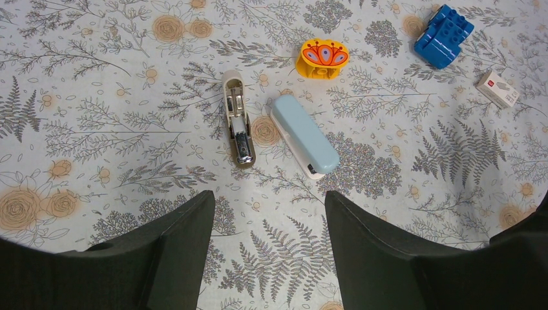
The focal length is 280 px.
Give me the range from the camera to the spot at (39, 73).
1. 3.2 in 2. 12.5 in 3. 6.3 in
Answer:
2. 12.5 in
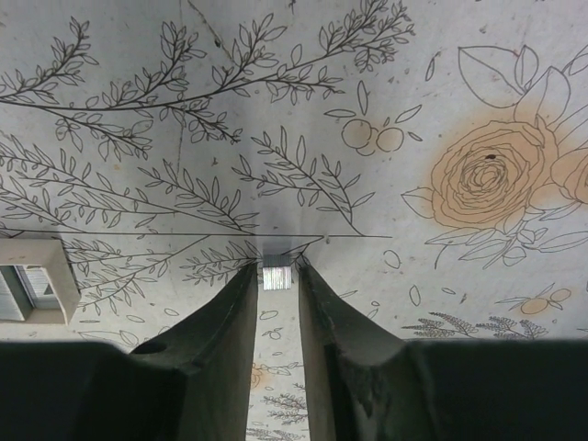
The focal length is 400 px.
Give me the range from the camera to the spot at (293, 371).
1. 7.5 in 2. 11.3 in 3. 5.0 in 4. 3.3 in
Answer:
1. 7.5 in
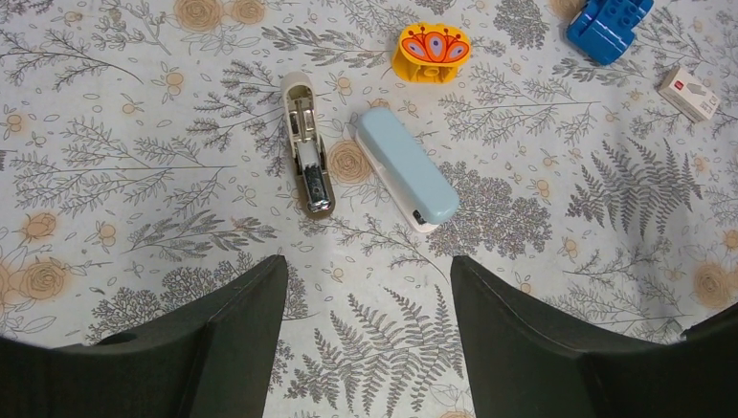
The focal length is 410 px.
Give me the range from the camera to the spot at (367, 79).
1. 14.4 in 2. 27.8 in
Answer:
1. 14.4 in
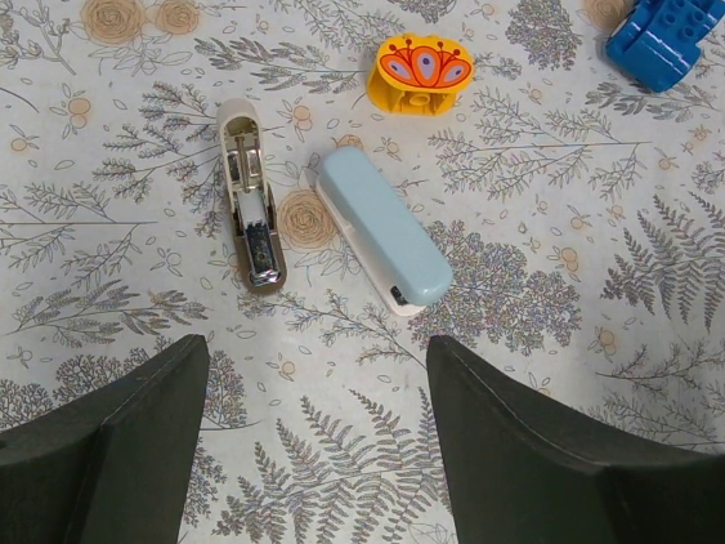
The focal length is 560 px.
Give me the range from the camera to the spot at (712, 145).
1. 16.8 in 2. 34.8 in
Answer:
1. 16.8 in
